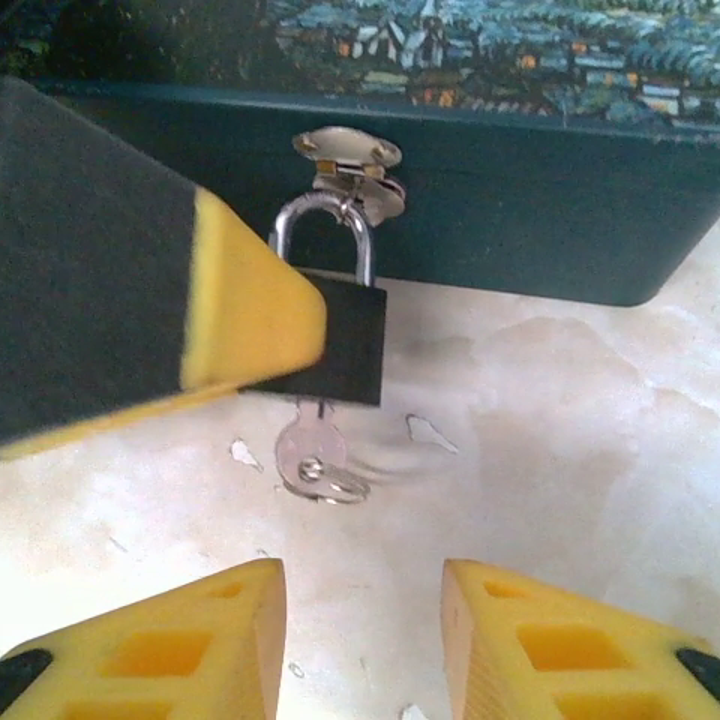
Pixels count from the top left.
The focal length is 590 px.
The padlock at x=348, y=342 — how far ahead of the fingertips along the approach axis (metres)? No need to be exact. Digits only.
0.05
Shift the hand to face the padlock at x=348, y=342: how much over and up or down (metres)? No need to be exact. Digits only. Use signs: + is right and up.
+0.00, +0.02
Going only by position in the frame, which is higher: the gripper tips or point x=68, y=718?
the gripper tips
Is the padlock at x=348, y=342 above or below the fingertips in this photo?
above
